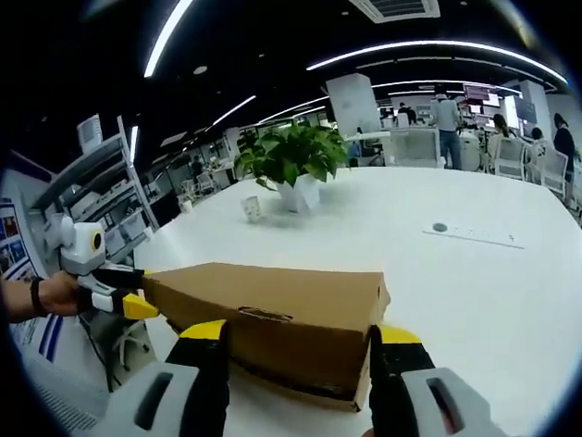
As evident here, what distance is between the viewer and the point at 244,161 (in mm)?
620

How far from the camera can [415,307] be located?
23.0 centimetres

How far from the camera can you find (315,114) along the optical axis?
5256 millimetres

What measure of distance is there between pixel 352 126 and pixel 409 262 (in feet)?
17.556

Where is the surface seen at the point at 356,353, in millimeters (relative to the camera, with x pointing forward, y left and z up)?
(75, -32, -66)

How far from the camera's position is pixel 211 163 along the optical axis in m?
5.703

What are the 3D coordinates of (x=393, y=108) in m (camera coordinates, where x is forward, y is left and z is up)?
(4.762, -3.093, 3.478)

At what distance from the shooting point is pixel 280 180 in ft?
2.050

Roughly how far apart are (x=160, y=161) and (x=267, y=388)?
682.9 cm

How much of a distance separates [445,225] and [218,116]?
19.984ft

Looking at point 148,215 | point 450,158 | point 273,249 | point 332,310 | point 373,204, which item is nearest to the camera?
point 332,310

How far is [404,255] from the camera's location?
34.2 centimetres

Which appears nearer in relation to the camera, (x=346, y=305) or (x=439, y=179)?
(x=346, y=305)

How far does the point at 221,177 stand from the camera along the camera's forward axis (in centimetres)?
522.6

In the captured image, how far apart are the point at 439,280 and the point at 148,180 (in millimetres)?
6960

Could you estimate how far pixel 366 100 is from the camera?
14.371 feet

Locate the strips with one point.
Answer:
[437, 43]

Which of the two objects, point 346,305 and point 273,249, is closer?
point 346,305
